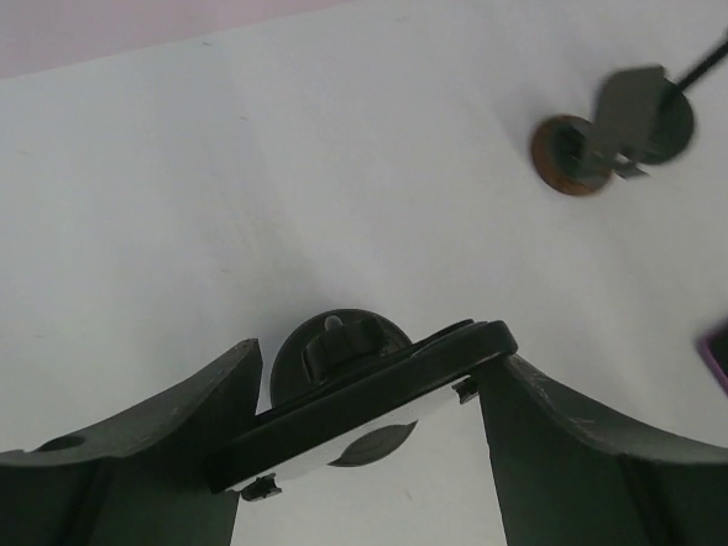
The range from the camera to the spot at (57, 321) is 379 mm.
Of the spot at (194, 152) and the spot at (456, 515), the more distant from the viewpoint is the spot at (194, 152).
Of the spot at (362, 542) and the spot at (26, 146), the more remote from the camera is the spot at (26, 146).
